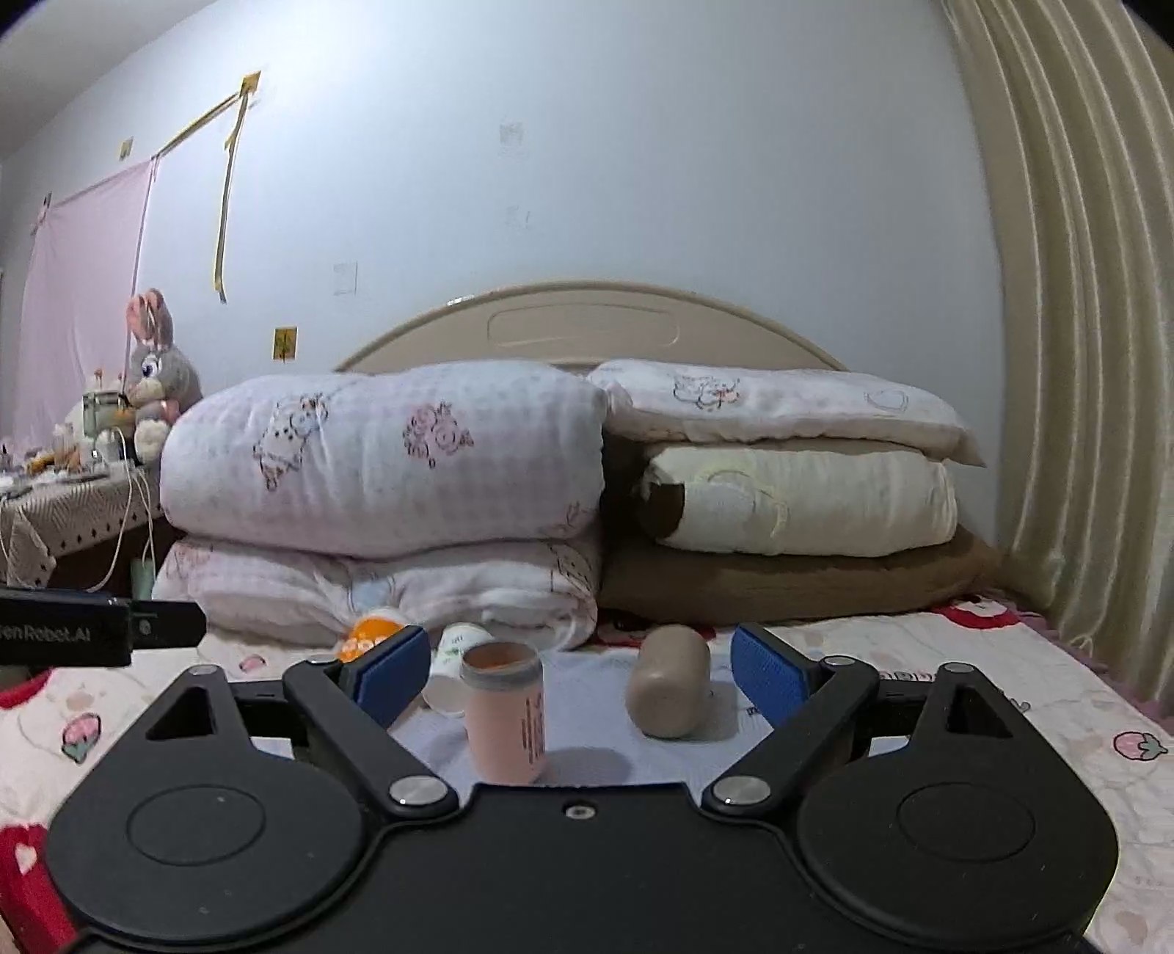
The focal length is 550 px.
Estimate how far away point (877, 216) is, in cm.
104.3
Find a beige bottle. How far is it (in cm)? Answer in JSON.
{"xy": [666, 700], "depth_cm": 44.7}
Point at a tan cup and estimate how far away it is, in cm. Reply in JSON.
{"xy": [499, 674], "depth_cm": 36.6}
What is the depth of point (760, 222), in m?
1.079
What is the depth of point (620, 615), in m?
0.748
